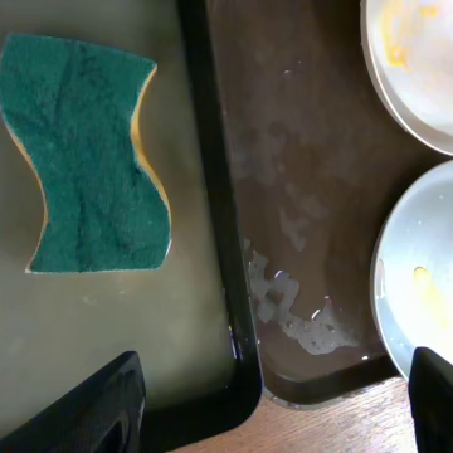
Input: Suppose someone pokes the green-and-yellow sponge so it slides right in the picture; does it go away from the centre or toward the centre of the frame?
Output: toward the centre
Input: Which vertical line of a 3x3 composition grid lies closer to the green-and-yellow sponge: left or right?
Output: left
